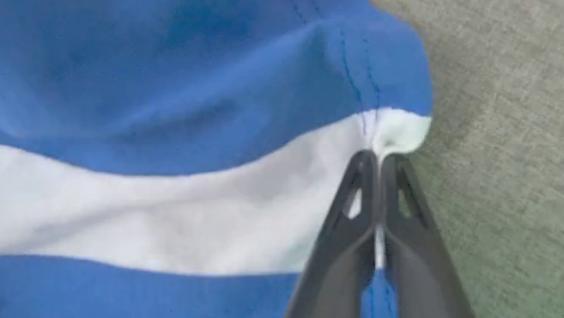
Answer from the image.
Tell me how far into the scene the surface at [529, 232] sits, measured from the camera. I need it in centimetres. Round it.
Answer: 10
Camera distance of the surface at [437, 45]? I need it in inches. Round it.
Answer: 4
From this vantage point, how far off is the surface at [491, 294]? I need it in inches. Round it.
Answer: 4
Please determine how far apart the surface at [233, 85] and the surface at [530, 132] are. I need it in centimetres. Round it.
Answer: 8
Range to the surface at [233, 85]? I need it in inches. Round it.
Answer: 5
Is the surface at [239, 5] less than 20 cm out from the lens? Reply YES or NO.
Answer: YES
